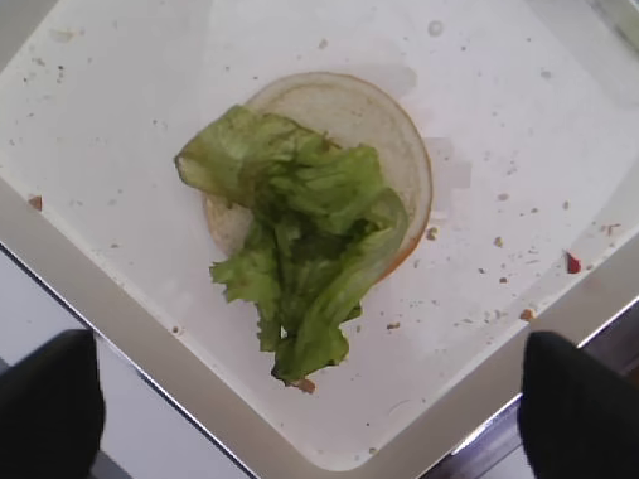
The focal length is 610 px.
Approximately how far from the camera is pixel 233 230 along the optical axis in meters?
0.247

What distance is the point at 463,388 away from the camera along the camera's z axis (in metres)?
0.273

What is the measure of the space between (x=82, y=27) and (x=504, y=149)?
0.586ft

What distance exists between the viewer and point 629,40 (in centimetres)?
23.4

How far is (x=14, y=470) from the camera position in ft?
0.295

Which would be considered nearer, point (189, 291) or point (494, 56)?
point (494, 56)

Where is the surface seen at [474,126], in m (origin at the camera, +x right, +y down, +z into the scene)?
(0.062, -0.045, 0.247)

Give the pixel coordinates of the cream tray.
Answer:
[95, 64]

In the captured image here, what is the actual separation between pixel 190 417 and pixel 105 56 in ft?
0.507

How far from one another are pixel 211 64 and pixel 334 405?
6.24 inches

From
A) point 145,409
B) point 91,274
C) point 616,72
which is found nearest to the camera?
point 616,72

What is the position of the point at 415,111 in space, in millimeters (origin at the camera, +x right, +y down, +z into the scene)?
(39, -52, 247)

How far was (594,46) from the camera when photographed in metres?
0.236

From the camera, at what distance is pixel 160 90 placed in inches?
9.91

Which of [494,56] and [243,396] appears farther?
[243,396]

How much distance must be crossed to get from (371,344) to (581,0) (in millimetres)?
162

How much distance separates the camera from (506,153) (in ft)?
0.815

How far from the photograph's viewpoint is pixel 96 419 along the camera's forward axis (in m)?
0.118
